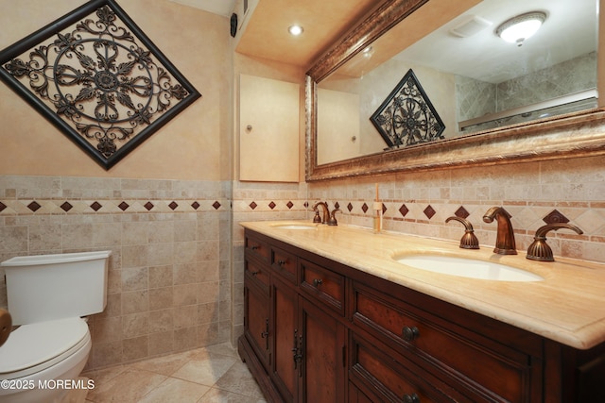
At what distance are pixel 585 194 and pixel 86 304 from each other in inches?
93.7

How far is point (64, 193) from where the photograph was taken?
179 centimetres

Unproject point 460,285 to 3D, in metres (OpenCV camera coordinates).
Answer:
(0.34, 0.18, 0.60)

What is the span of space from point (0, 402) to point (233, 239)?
132cm

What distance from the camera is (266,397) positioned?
154cm

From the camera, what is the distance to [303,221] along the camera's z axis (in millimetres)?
2227

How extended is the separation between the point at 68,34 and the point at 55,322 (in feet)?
5.77

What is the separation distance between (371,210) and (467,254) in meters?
0.77

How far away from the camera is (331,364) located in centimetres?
99

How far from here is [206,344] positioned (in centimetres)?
219

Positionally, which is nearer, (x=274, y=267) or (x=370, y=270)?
(x=370, y=270)

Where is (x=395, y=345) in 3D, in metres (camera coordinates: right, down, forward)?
(0.24, 0.37, 0.72)

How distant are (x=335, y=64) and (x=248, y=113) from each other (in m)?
0.72

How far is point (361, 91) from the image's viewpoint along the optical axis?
1.74 m

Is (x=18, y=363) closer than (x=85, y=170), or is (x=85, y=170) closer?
(x=18, y=363)

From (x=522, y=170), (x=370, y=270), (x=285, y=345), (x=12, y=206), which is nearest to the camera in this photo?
(x=370, y=270)

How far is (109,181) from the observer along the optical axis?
1904 millimetres

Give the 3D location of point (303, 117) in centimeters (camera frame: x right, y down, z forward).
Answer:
(1, -70, 234)

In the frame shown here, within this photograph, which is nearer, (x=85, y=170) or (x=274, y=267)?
(x=274, y=267)

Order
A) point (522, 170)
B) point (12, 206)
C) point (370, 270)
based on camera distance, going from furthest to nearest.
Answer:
point (12, 206), point (522, 170), point (370, 270)

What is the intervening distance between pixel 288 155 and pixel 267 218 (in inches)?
21.4

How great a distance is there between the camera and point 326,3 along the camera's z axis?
156 centimetres

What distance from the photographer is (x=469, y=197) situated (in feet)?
3.78
